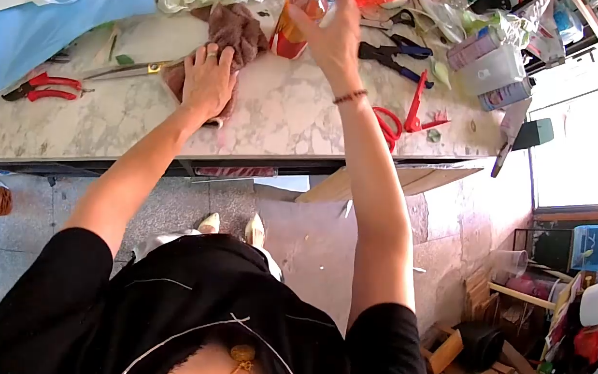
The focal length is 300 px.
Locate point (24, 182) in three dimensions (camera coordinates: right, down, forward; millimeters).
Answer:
(-1319, 4, 990)

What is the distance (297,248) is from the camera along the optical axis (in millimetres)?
1435

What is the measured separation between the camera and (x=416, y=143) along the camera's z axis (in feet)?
1.935

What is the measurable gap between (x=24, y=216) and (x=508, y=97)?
194.7 centimetres

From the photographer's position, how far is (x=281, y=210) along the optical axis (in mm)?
1440

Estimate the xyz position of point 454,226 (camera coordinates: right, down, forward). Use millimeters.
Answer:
(1026, 264, 1746)

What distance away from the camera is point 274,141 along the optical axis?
50.4 centimetres

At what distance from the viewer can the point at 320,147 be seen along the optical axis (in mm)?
528

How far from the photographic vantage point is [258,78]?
1.648ft

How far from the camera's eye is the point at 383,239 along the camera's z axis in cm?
34.2

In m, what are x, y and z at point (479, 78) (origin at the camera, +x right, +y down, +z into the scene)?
(0.442, -0.237, 0.576)

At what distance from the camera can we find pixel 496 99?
61.7 centimetres

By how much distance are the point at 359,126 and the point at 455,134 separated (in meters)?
0.415

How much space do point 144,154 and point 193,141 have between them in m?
0.112

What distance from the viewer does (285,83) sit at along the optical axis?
0.517 meters

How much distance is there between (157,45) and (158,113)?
12.9cm
